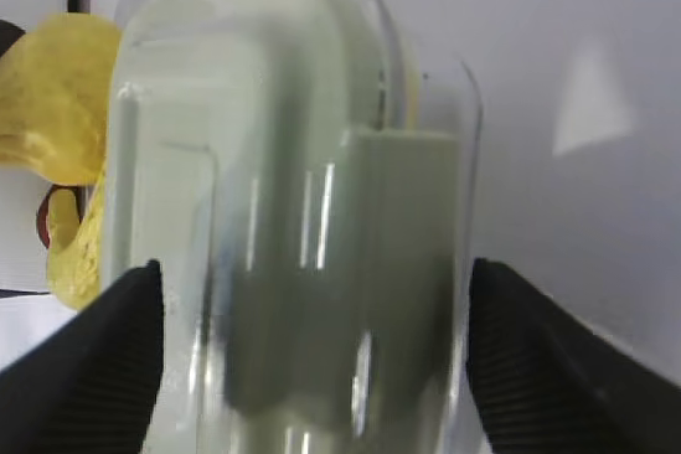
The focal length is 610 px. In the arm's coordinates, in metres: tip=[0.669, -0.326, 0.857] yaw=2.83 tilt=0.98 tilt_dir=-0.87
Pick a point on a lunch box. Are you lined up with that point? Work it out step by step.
Lunch box: at (290, 220)
Spot straight below the gripper: (311, 301)
Offset right in the picture ≈ 0.011 m (measured in the arm's xy plane; from this camera angle, the point appears left of the landing spot)
Offset up in the picture ≈ 0.017 m
Picture right, in the arm's axes = (cos(yaw), sin(yaw)) = (cos(2.83), sin(2.83)) = (-0.952, 0.307)
Picture up, in the arm's axes = (-sin(yaw), cos(yaw)) = (-0.307, -0.952)
Move = offset right * picture right + offset up * picture up = 0.011 * (-0.952, 0.307) + 0.017 * (-0.307, -0.952) = (-0.016, -0.013) m
New position = tip + move = (0.669, -0.326) + (-0.016, -0.013) = (0.653, -0.339) m
Length of the move = sqrt((-0.016)^2 + (-0.013)^2) = 0.021 m
Lined up (within 0.02 m)? 0.021 >= 0.02, so no
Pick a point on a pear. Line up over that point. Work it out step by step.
Pear: at (22, 115)
Spot straight below the gripper: (311, 301)
Offset right in the picture ≈ -0.164 m
Offset up in the picture ≈ 0.052 m
Picture right, in the arm's axes = (cos(yaw), sin(yaw)) = (cos(2.83), sin(2.83)) = (-0.952, 0.307)
Picture up, in the arm's axes = (-sin(yaw), cos(yaw)) = (-0.307, -0.952)
Move = offset right * picture right + offset up * picture up = -0.164 * (-0.952, 0.307) + 0.052 * (-0.307, -0.952) = (0.140, -0.100) m
New position = tip + move = (0.669, -0.326) + (0.140, -0.100) = (0.809, -0.426) m
Length of the move = sqrt(0.140^2 + (-0.100)^2) = 0.172 m
Lined up already (within 0.02 m)? 0.172 >= 0.02, so no
